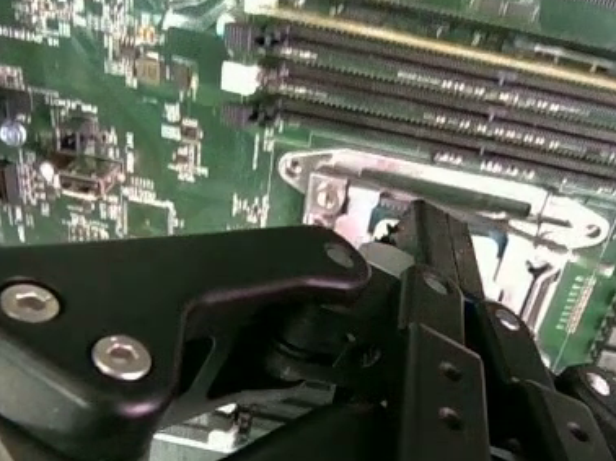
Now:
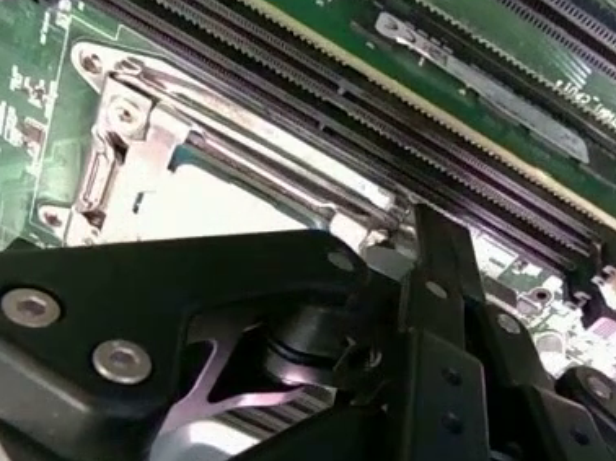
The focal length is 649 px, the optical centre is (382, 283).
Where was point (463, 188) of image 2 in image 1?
[606, 161]
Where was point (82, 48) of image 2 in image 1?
[285, 161]
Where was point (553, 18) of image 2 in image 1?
out of view
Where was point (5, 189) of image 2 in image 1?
hidden
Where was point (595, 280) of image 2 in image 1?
out of view
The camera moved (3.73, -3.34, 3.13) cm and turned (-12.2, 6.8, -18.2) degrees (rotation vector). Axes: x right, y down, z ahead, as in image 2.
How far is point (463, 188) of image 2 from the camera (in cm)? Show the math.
Match in image 1: (606, 161)
Lens distortion: small
With the camera's turn undone = (606, 161) rotated by (12.2, -6.8, 18.2) degrees = (582, 87)
Shift in x = 582 − 463 = 119 px
Pixels from centre = 582 − 382 = 200 px
Depth = (focal length × move right − pixels from centre × move ahead) / shift = (649 × 3.73 − 200 × 3.13) / 119 = (2420.77 − 626) / 119 = 1794.77 / 119 = 15.1 cm
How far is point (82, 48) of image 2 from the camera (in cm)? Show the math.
Match in image 1: (285, 161)
Lens distortion: small
With the camera's turn undone = (285, 161) rotated by (12.2, -6.8, 18.2) degrees = (266, -33)
Shift in x = 266 − 82 = 184 px
Pixels from centre = 266 − 382 = -116 px
Depth = (focal length × move right − pixels from centre × move ahead) / shift = (649 × 3.73 − (-116) × 3.13) / 184 = (2420.77 − (-363.08)) / 184 = 2783.85 / 184 = 15.1 cm
